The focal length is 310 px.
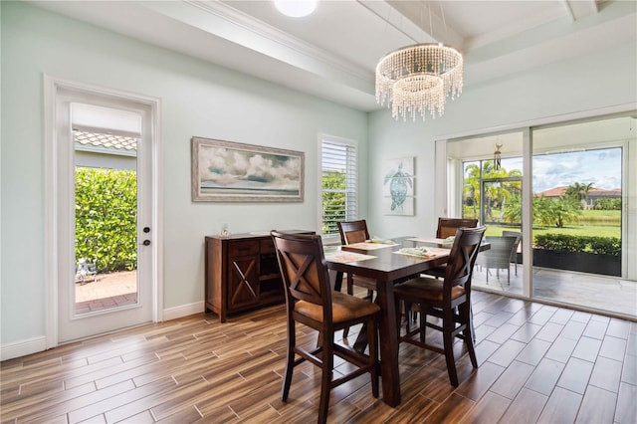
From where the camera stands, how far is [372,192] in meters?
5.76

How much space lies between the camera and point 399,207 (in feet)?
17.5

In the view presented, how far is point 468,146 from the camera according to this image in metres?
4.63

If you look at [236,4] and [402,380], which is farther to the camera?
[236,4]

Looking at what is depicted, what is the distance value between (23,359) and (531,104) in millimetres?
5901

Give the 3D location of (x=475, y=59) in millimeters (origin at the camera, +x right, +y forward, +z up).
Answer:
(1931, 3807, 1882)

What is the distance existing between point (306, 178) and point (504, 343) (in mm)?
3189

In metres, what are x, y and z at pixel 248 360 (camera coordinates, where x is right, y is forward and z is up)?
(-0.57, 2.50, -1.20)

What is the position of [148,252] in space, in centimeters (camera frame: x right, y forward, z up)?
(-182, 332, -43)

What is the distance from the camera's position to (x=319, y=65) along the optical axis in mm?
3990

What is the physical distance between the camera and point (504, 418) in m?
1.79

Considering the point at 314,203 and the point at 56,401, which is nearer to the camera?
the point at 56,401

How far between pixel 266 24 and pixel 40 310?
11.3 ft

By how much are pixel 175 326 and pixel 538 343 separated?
3.46 m

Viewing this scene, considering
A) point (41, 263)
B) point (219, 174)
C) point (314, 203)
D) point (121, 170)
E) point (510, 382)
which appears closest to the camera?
point (510, 382)

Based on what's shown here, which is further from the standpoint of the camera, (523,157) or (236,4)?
(523,157)

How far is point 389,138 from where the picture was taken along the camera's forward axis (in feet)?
17.9

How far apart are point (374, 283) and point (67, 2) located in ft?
11.4

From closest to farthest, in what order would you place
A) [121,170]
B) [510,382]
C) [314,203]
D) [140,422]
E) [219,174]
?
[140,422], [510,382], [121,170], [219,174], [314,203]

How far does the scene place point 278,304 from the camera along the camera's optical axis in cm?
392

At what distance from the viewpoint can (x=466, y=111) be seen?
453 centimetres

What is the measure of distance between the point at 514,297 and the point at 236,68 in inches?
183

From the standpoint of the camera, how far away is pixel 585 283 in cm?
385
